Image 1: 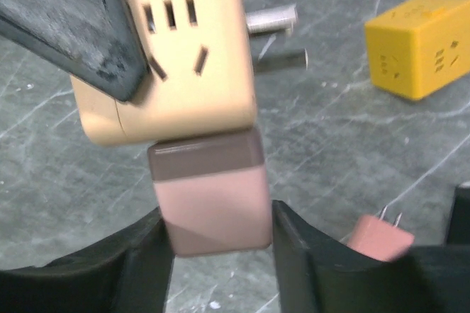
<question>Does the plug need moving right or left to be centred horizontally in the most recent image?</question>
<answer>Left</answer>
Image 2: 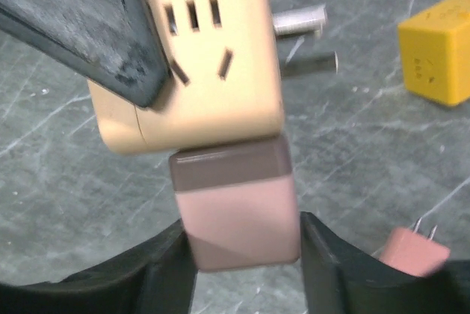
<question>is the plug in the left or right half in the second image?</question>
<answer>Right</answer>
